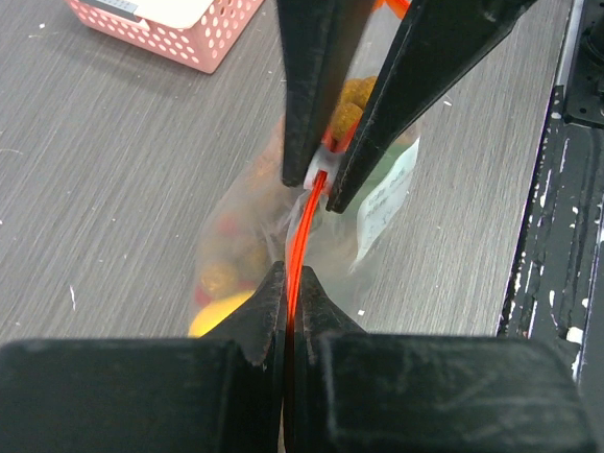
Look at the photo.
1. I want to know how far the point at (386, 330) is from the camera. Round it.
0.36 m
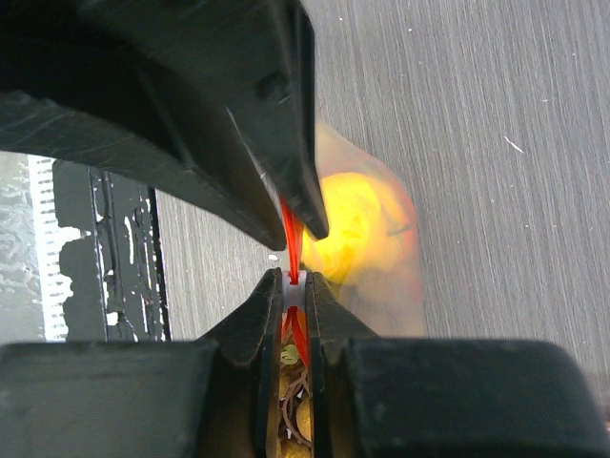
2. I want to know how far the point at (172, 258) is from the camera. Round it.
0.39 m
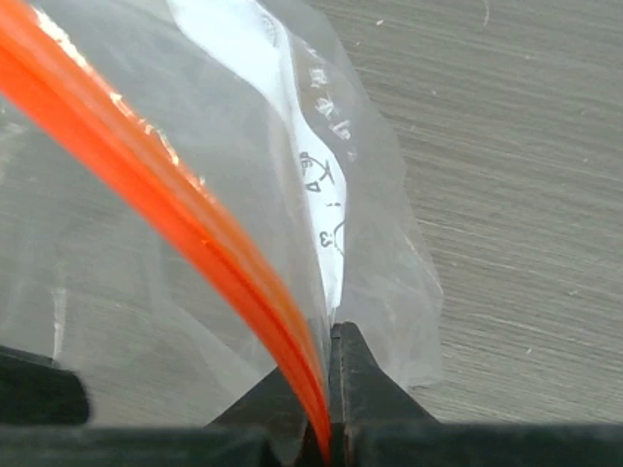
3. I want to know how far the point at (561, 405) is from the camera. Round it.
0.30 m
